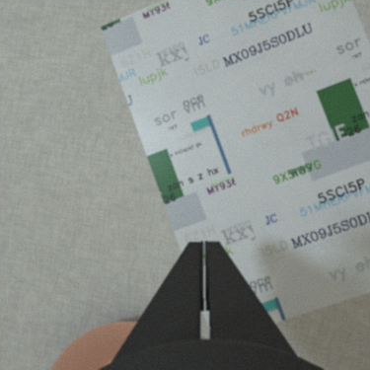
the sheet of paper at (x=278, y=143) less than 10 in from the end effector fingertips
Reply YES or NO.
YES

